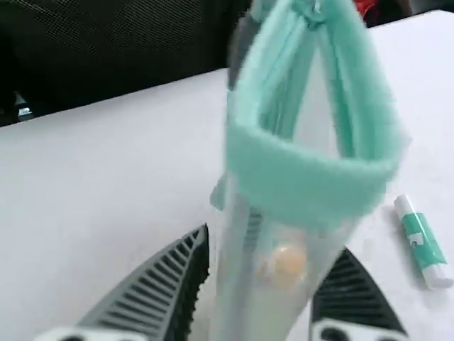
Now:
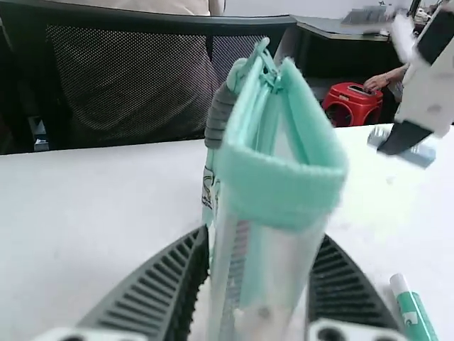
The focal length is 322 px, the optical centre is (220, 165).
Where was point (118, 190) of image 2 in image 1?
[109, 147]
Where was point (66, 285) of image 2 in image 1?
[75, 250]
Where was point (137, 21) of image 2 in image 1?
out of view
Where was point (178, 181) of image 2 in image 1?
[169, 128]
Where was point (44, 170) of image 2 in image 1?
[30, 139]
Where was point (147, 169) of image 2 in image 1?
[135, 120]
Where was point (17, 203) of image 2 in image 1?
[11, 178]
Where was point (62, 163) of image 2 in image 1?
[47, 128]
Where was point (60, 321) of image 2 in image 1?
[76, 285]
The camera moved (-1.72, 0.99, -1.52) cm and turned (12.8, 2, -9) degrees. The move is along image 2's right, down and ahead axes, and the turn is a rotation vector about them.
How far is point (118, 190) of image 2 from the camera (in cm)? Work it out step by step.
Match in image 1: (109, 147)
Lens distortion: small
Corrected for the turn = (109, 147) rotated by (-12.8, -2, 9) degrees = (94, 201)
Disparity in x = 94 - 118 = -24 px
Pixels from centre = 94 - 220 = -126 px
Depth = (focal length * move right - pixels from centre * move ahead) / disparity = (322 * (-1.72) - (-126) * (-1.52)) / (-24) = (-553.84 - 191.52) / (-24) = -745.36 / (-24) = 31.1 cm
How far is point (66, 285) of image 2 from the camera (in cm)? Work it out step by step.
Match in image 1: (75, 250)
Lens distortion: small
Corrected for the turn = (75, 250) rotated by (-12.8, -2, 9) degrees = (30, 307)
Disparity in x = 30 - 66 = -36 px
Pixels from centre = 30 - 220 = -190 px
Depth = (focal length * move right - pixels from centre * move ahead) / disparity = (322 * (-1.72) - (-190) * (-1.52)) / (-36) = (-553.84 - 288.8) / (-36) = -842.64 / (-36) = 23.4 cm
